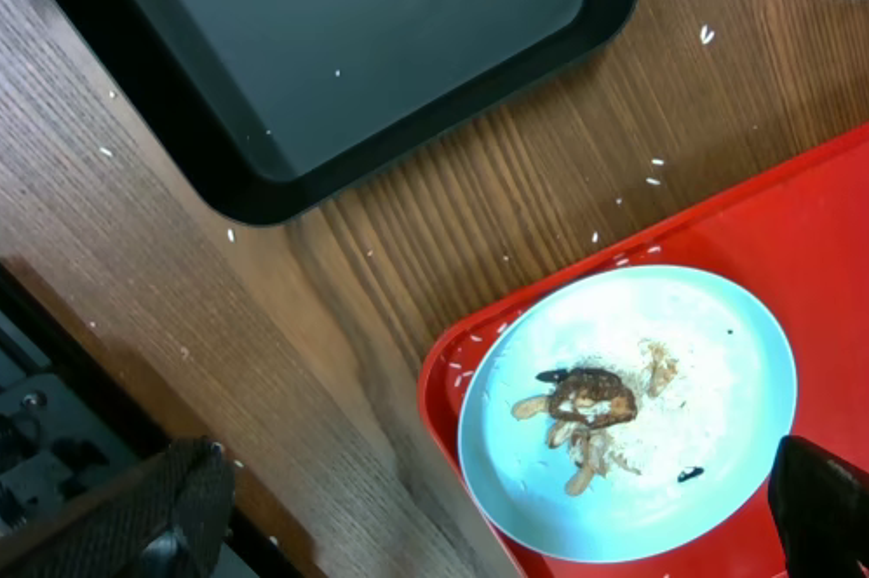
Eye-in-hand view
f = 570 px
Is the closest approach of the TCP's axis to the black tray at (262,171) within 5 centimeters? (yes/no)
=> no
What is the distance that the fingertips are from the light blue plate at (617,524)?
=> 0.278 meters
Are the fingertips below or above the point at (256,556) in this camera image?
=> above
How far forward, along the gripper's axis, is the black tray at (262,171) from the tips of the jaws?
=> 0.173 meters
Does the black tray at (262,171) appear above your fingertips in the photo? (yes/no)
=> yes
